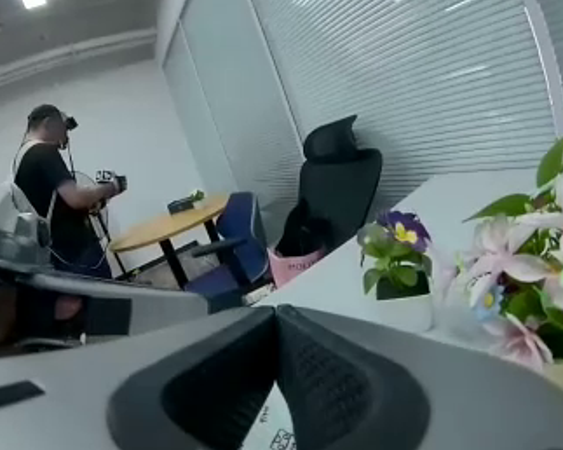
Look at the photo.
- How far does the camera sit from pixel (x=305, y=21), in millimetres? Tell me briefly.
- About 927 millimetres.
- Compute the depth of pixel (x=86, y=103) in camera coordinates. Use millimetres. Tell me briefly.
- Its depth is about 2396 millimetres.
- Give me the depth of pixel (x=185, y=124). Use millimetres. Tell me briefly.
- Approximately 2798 millimetres.
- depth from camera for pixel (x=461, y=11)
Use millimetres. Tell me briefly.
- 504 millimetres from the camera.
